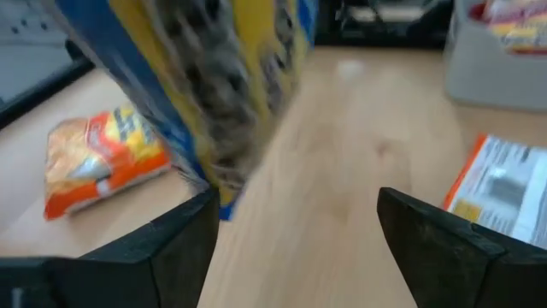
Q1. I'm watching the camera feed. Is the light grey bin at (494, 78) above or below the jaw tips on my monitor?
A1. above

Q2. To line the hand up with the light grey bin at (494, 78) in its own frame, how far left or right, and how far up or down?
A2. right 20.1 cm; up 3.6 cm

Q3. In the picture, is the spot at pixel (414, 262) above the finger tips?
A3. no

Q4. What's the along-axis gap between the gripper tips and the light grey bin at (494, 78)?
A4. 18.0 cm

